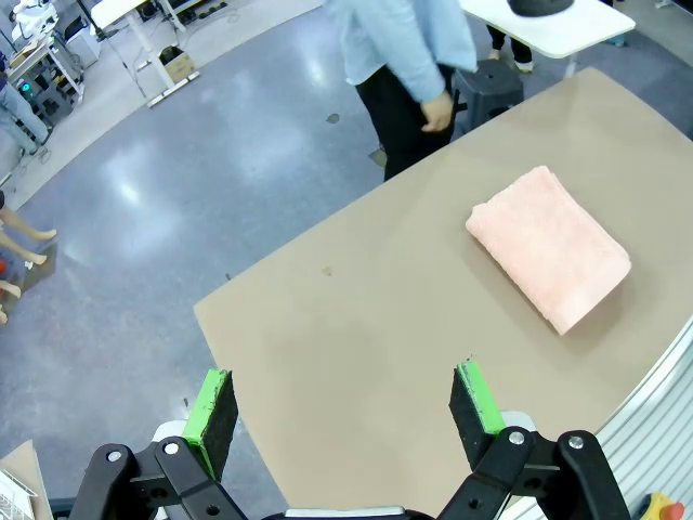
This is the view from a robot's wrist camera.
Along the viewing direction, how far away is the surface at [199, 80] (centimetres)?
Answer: 271.7 centimetres
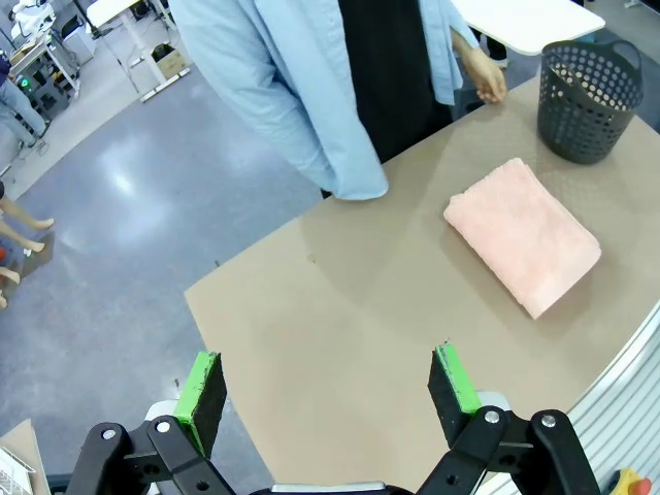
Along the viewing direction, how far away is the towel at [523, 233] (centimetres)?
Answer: 57.3 centimetres
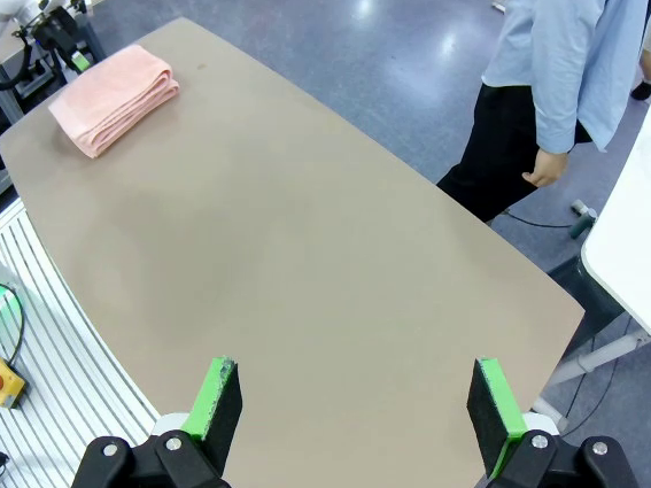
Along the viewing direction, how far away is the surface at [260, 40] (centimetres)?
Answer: 226.3 centimetres
